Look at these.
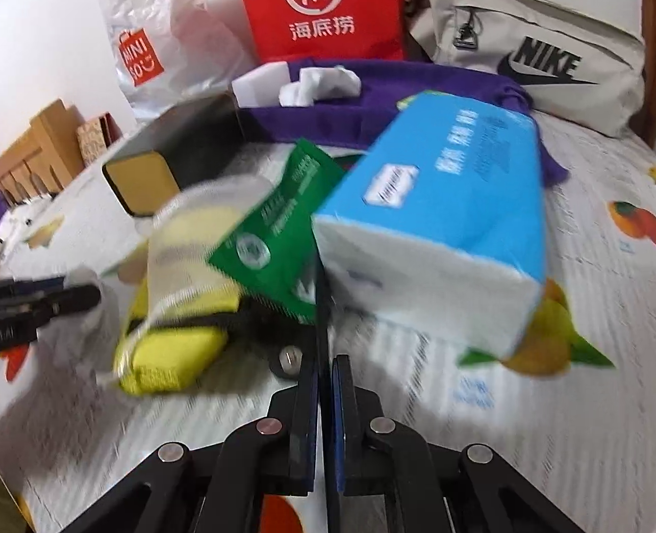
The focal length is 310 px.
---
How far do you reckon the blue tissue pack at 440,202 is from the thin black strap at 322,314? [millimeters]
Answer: about 67 mm
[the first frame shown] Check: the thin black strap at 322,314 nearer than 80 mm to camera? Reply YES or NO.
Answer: NO
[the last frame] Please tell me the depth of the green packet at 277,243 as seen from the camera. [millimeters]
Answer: about 148 mm
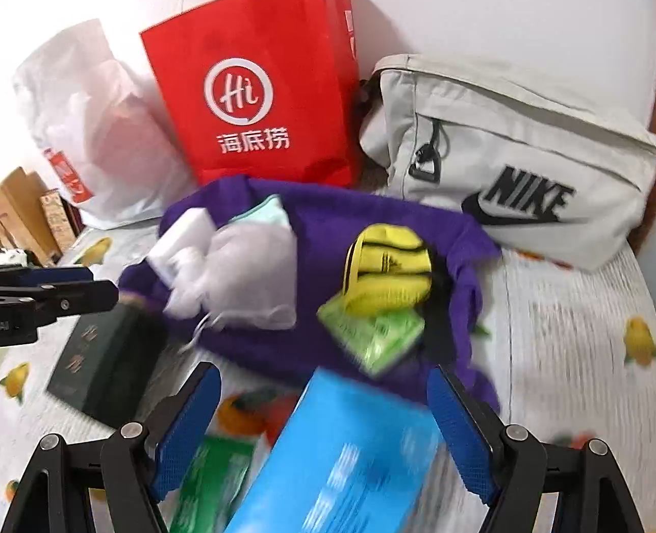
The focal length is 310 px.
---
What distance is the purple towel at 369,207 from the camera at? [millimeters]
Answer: about 338 mm
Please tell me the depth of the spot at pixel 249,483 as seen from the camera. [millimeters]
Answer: about 186 mm
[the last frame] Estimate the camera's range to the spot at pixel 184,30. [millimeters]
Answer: about 248 mm
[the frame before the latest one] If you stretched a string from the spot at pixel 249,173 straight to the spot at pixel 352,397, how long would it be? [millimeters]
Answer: about 217 mm
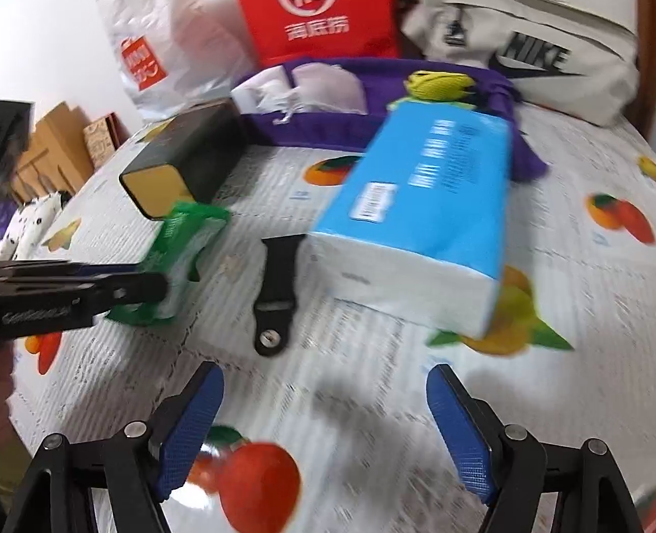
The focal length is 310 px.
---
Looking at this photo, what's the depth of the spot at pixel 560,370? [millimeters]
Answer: about 128 mm
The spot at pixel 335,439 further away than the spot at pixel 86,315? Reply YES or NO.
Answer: YES
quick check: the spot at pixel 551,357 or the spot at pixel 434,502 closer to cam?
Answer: the spot at pixel 434,502
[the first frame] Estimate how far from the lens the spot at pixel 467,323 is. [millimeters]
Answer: about 116 mm
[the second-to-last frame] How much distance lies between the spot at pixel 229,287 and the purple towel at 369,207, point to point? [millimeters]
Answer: about 172 mm
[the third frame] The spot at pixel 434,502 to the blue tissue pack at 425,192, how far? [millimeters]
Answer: about 145 mm
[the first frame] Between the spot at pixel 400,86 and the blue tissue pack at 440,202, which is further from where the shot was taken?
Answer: the spot at pixel 400,86
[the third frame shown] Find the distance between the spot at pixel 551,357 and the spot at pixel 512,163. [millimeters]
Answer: about 161 mm
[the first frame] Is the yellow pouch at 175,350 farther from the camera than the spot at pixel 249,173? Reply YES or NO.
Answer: NO
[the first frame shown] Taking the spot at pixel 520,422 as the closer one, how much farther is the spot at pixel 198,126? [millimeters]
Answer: about 122 mm
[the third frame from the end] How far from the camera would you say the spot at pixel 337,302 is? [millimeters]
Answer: about 150 mm
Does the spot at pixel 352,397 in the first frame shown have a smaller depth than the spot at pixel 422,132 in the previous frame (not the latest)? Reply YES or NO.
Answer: YES
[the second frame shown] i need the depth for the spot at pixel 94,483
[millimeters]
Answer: about 51 mm
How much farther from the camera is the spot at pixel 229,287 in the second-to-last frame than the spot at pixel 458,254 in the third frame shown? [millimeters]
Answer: 137 mm
